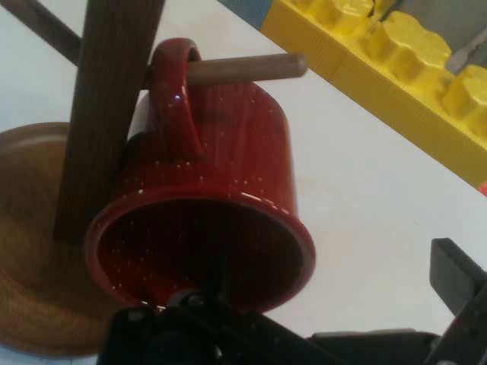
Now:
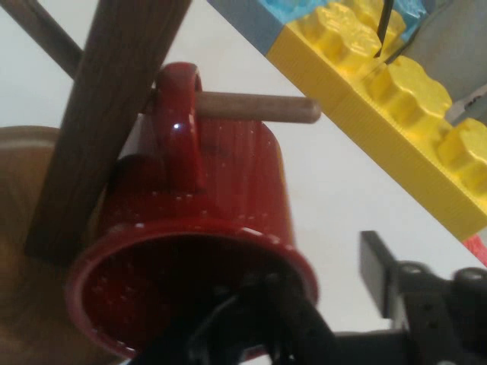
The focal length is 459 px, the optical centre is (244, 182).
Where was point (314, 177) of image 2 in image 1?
[319, 140]
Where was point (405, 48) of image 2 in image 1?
[398, 3]
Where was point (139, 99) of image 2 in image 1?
[138, 76]
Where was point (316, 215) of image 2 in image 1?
[325, 176]
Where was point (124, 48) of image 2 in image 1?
[118, 28]
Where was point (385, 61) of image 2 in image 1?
[379, 20]
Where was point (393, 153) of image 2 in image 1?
[397, 110]
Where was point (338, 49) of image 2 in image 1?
[330, 13]
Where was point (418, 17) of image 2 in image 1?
out of view
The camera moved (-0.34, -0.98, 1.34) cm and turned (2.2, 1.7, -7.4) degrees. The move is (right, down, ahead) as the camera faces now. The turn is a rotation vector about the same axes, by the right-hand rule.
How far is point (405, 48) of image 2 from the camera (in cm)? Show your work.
In image 1: (398, 3)
Lens distortion: small
Corrected for the turn = (398, 3) rotated by (-2.2, -1.7, 7.4) degrees = (401, 44)
Parallax in x = 401 - 405 = -4 px, too small to triangulate
Estimated depth ≈ 86.5 cm
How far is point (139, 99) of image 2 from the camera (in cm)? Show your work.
In image 1: (138, 76)
Lens distortion: small
Corrected for the turn = (138, 76) rotated by (-2.2, -1.7, 7.4) degrees = (138, 80)
Parallax in y = 80 - 99 = -19 px
Pixels from centre = 80 - 182 = -102 px
Depth = (focal length × move down - pixels from centre × move ahead) / parallax = (459 × (-0.98) - (-102) × 1.34) / (-19) = (-449.82 - (-136.68)) / (-19) = -313.14 / (-19) = 16.5 cm
